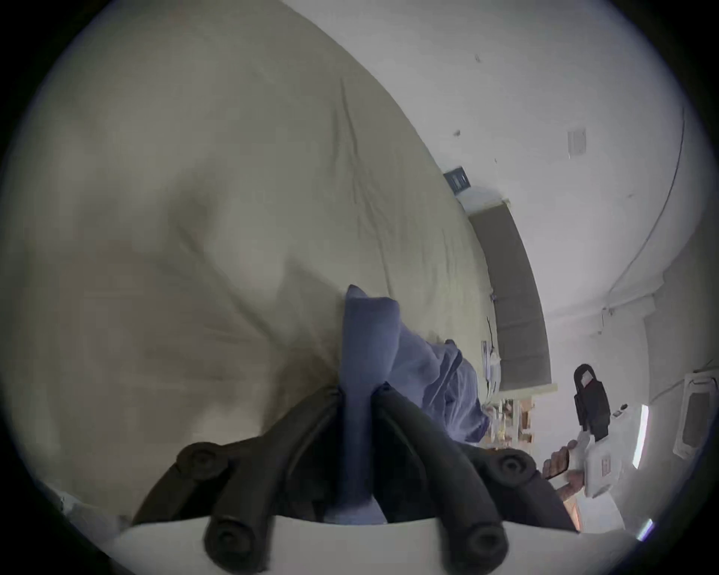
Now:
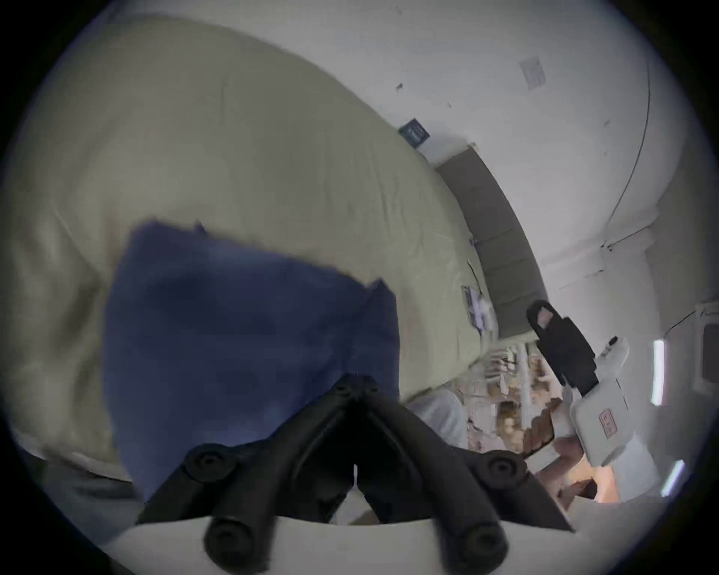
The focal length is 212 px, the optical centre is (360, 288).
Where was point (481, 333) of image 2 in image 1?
[488, 384]
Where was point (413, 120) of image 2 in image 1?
[460, 168]
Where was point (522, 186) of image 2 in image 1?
[541, 245]
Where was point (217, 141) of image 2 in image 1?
[353, 192]
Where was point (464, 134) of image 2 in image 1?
[501, 190]
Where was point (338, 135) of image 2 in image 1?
[419, 192]
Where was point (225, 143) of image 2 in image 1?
[360, 197]
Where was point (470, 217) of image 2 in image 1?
[493, 272]
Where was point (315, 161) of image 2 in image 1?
[412, 225]
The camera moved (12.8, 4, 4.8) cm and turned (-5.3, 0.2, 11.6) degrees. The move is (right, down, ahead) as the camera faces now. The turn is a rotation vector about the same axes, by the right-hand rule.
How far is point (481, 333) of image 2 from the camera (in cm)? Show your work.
Match in image 1: (488, 384)
Lens distortion: too large to triangulate
Depth ~ 69.6 cm
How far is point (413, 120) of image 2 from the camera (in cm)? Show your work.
Match in image 1: (460, 168)
Lens distortion: too large to triangulate
Depth ~ 93.0 cm
